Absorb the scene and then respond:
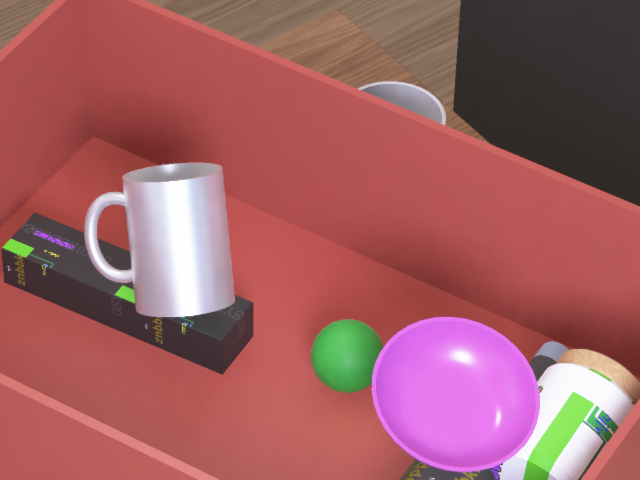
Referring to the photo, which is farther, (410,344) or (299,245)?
(299,245)

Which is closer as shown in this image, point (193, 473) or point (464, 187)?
point (193, 473)

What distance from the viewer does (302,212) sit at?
2.300 meters

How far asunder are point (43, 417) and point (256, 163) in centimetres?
41.2

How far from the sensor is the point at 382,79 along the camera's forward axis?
8.046 feet

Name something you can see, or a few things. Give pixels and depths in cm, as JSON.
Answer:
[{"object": "ball", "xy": [346, 355], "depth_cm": 214.3}, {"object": "box", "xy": [83, 290], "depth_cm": 221.4}]

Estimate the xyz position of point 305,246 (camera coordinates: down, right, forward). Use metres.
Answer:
(0.005, -0.012, 2.298)

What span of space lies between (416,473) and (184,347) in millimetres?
254

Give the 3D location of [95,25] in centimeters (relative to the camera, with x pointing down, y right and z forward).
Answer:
(-17.5, -18.3, 229.8)

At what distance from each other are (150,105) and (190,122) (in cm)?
4.0

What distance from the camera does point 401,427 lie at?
1988mm

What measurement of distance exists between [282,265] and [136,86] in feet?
0.634

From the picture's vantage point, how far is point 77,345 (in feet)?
7.261

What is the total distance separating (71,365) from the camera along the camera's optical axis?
7.210ft

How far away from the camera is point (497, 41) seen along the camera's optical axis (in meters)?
2.618

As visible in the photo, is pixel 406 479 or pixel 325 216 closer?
pixel 406 479

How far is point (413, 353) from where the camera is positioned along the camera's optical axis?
201.3cm

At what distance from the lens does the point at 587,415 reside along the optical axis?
78.52 inches
